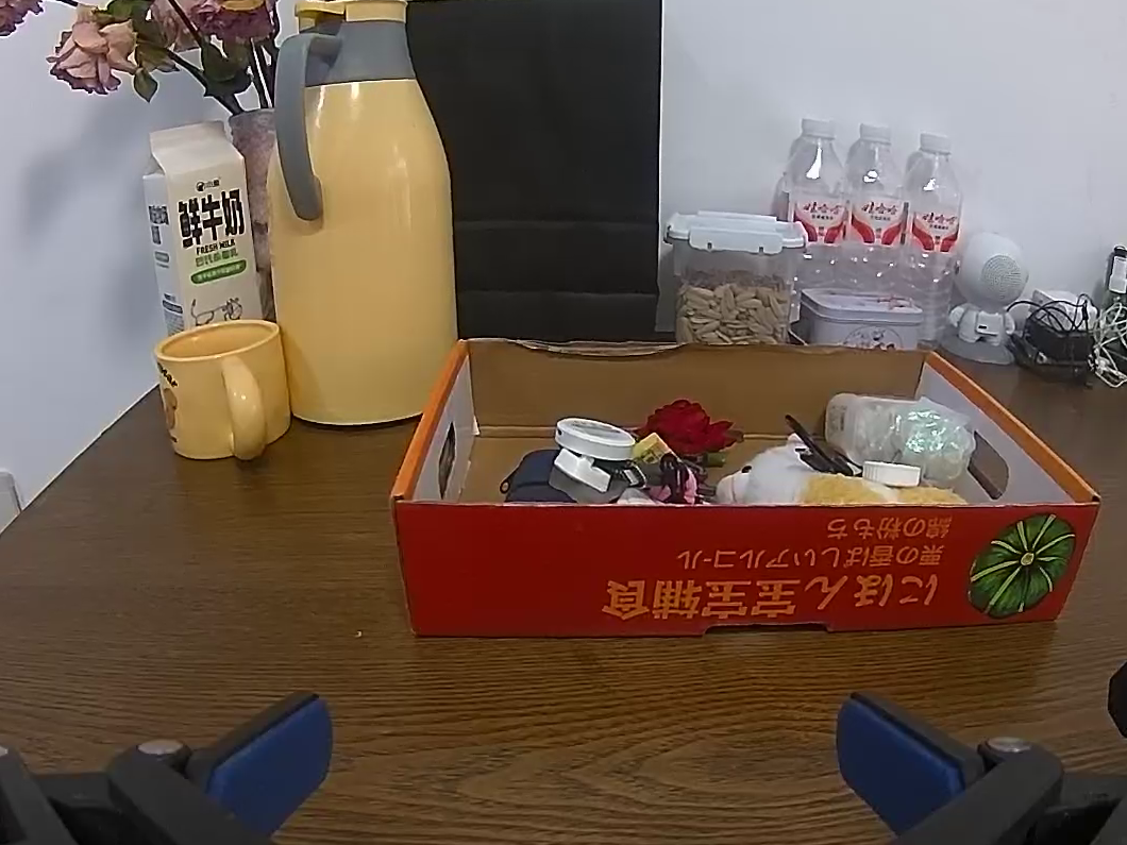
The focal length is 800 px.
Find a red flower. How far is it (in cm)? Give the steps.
Position in the image: (683, 423)
Edge pixels: (652, 412), (726, 447)
Size in pixels = √((726 − 652)² + (447 − 412)²) = 82 px
Physical size ≈ 5.1 cm
Distance from the camera = focal length × physical size / size in pixels = 800 × 5.1 / 82 = 49.8 cm
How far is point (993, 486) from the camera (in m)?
0.420
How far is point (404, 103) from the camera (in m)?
0.493
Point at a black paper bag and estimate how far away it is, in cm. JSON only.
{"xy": [540, 87], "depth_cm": 58.7}
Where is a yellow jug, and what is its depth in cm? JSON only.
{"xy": [364, 255], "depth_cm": 50.9}
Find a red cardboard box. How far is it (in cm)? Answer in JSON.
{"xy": [487, 567], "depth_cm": 32.8}
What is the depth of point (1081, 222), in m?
0.737
